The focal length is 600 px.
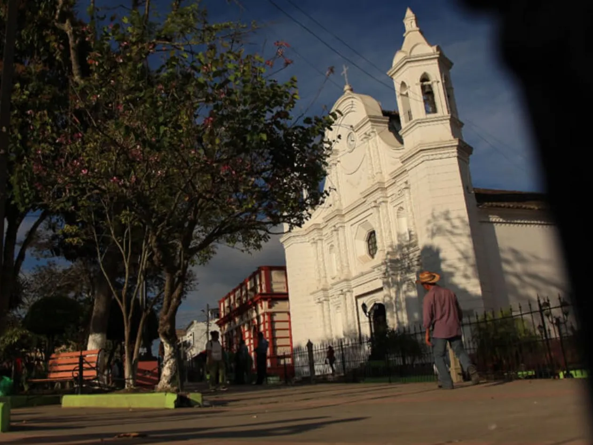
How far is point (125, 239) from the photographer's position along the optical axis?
1337 cm

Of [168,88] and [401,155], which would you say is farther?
[401,155]

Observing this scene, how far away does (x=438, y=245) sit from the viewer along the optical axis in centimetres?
2092

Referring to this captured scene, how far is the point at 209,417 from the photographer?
6.84 meters

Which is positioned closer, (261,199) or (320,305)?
(261,199)

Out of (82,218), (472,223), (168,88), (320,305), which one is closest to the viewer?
(168,88)

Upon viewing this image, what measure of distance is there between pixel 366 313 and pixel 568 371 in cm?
1651

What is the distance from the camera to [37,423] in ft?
22.2

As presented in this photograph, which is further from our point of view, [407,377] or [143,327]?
[407,377]

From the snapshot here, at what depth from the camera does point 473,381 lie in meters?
9.48

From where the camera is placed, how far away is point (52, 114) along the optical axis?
1184 centimetres

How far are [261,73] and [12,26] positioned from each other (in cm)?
360

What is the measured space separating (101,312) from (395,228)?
12369 millimetres

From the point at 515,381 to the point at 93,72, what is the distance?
9253 millimetres

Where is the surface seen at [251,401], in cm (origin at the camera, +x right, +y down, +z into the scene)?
(-75, 300, 1001)

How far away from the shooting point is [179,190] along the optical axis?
10.2 meters

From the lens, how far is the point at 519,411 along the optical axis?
5124mm

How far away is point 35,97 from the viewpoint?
12177 millimetres

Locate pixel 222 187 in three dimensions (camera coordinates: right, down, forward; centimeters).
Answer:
(-126, -59, 1015)

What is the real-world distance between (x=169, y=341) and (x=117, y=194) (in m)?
2.73

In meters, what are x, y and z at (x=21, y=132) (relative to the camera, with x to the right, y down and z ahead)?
(-6.18, -2.02, 13.34)

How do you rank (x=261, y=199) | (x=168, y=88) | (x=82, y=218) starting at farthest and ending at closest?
(x=82, y=218), (x=261, y=199), (x=168, y=88)

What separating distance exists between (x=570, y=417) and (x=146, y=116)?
276 inches
